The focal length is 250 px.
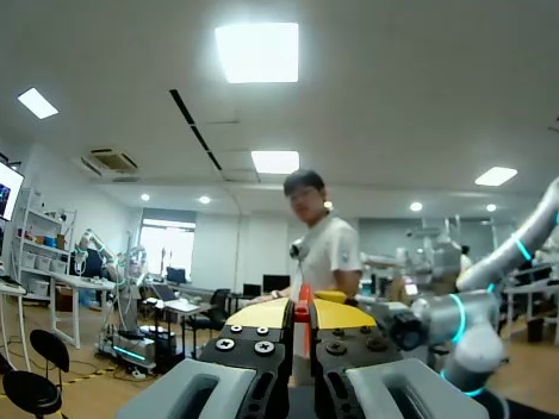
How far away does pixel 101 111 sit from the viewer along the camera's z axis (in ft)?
7.158

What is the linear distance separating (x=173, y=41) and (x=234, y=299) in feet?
14.914

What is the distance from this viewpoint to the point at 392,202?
4.502m

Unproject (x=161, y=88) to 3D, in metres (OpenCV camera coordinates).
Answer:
(-1.127, -1.089, 1.971)

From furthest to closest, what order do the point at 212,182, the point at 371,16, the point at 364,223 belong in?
the point at 364,223, the point at 212,182, the point at 371,16

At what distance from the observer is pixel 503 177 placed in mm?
3292

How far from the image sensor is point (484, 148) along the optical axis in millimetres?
2523

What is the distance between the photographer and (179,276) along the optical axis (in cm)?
506.7

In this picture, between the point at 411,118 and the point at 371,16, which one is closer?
the point at 371,16

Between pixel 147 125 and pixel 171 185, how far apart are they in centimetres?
161.4

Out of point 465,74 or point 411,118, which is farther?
point 411,118

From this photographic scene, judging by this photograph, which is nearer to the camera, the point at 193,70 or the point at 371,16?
the point at 371,16

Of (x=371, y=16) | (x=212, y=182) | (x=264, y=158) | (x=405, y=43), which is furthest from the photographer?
(x=212, y=182)

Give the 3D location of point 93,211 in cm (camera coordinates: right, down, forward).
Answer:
(-385.8, 11.5, 418.6)

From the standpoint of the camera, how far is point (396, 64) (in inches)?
62.77

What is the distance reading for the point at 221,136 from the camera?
2.785 m

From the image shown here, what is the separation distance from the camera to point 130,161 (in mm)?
3395

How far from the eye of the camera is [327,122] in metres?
2.453

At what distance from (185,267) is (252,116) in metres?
3.920

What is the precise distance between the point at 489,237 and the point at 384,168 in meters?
4.239

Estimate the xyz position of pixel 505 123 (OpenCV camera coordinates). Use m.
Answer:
(2.634, -0.976, 1.933)

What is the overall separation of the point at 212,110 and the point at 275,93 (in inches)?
26.95

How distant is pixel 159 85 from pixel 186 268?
4.098m
